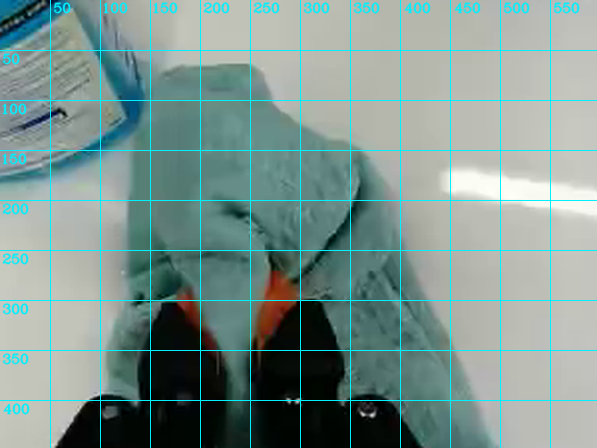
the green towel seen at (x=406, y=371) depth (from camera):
0.177 meters.
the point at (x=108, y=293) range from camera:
0.206 meters.
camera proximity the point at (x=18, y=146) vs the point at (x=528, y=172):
The point at (x=18, y=146).
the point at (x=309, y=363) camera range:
0.117 meters.
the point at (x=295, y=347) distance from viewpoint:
0.120 meters.
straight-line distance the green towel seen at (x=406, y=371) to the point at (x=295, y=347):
0.072 meters.
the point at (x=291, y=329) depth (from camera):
0.125 meters.
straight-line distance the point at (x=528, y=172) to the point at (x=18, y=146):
0.224 meters.
